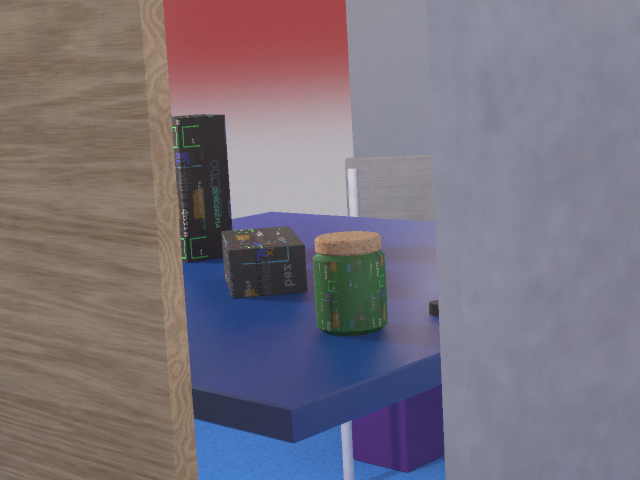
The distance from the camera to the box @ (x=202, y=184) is 1.61 m.
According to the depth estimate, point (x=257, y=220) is 2.02 m from the camera.
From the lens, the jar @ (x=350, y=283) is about 1.12 m away.
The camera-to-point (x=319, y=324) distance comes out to 1.14 m.
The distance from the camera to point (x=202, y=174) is 1.61 m.
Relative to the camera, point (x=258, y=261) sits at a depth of 1.34 m.
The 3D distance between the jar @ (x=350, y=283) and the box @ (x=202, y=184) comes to 0.55 m.
